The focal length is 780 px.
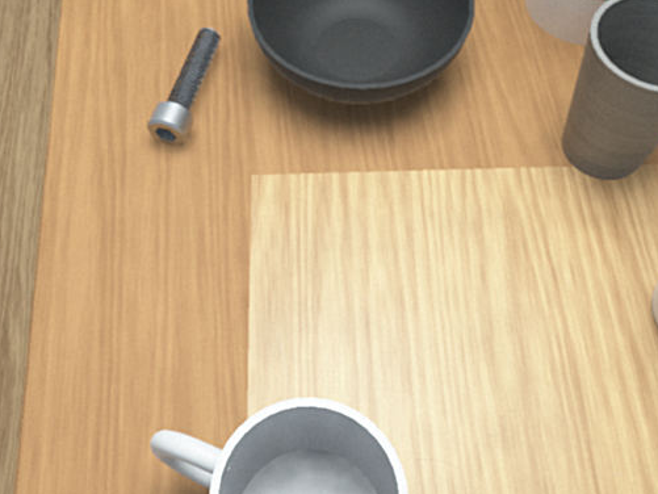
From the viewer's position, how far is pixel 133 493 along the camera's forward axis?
1.237 ft

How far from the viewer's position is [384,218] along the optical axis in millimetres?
447

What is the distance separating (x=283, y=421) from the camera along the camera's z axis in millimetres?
332

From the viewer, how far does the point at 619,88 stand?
385mm

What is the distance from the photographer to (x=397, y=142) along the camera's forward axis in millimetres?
472

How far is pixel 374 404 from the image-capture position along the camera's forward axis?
0.398m

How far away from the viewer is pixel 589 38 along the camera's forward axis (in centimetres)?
39.4

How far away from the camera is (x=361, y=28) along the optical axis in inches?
20.03

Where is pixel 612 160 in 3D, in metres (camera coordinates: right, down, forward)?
(0.157, -0.048, 0.439)

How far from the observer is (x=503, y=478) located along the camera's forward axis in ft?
1.258
